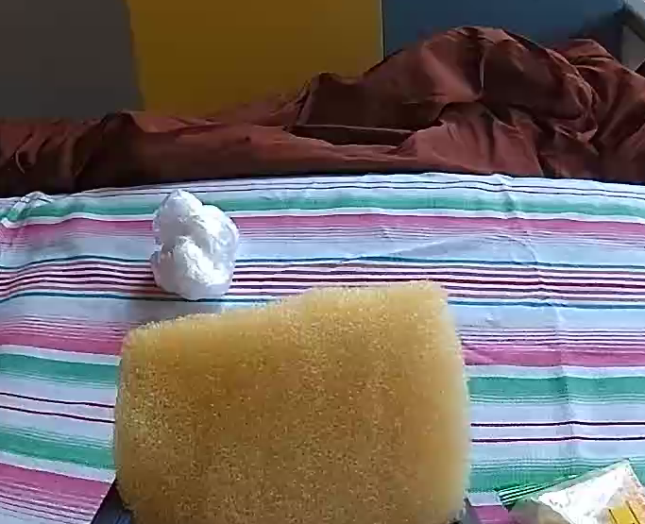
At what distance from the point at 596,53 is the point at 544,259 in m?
0.374

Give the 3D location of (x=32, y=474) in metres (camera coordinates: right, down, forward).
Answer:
(-0.128, 0.092, 0.220)

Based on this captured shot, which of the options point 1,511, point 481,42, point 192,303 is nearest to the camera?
point 1,511

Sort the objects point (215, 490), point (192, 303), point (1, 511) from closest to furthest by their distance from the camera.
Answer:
point (215, 490), point (1, 511), point (192, 303)

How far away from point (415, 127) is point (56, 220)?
288 mm

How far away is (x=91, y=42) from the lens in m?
0.821

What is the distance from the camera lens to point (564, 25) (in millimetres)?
754

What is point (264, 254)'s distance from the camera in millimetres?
323

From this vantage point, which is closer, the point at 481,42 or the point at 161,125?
the point at 161,125

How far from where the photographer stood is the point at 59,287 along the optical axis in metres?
0.314

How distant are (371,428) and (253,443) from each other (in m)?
0.021

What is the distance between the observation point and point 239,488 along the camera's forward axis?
0.094m

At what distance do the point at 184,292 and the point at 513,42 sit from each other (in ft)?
1.291

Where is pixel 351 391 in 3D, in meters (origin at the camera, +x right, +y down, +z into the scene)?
(0.005, 0.023, 0.100)

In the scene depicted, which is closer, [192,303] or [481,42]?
[192,303]

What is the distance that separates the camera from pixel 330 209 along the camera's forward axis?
1.152ft

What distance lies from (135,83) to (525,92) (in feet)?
1.994

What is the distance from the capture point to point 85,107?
88.0cm

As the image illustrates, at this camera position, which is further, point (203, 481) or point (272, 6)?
point (272, 6)

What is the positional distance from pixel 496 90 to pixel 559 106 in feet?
0.219

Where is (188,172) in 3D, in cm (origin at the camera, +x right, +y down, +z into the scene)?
(-9.2, -6.3, 39.4)

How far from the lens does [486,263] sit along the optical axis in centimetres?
30.8

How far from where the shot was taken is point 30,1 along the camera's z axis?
31.15 inches
